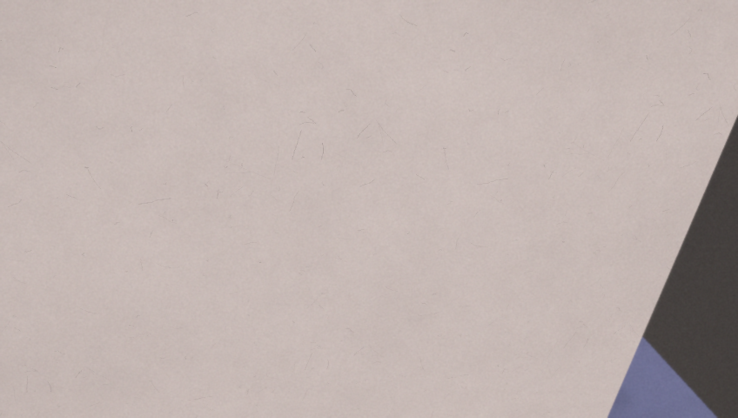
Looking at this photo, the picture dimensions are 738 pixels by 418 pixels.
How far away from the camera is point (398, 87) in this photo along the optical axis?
157 mm

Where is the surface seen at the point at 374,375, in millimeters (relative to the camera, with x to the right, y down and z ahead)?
(2, 51, 226)

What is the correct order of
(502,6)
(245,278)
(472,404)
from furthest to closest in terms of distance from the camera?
(472,404) > (245,278) > (502,6)

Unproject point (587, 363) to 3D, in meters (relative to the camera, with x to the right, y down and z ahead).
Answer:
(0.069, 0.049, 0.235)

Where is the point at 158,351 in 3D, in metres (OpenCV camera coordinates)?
(-0.059, 0.040, 0.206)

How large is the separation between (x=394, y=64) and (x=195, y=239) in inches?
2.59

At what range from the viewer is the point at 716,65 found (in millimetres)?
163

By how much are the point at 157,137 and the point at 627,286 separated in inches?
5.34

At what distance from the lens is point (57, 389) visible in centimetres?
21.3

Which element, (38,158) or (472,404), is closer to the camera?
(38,158)

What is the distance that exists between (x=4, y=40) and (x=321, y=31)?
6.0 centimetres

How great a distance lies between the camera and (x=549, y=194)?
18.3 cm

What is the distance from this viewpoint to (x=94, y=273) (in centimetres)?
18.3

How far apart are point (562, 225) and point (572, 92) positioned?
42 millimetres

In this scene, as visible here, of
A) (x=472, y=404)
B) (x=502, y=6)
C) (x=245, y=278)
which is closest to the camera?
(x=502, y=6)

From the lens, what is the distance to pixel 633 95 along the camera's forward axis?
0.543 ft

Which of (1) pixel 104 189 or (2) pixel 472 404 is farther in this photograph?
(2) pixel 472 404

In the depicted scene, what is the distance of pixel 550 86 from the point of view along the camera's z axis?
161 mm

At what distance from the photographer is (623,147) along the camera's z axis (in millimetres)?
176

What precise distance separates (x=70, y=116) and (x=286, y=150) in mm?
45

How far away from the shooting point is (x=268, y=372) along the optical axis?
0.718 feet

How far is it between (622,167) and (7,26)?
13.8 centimetres
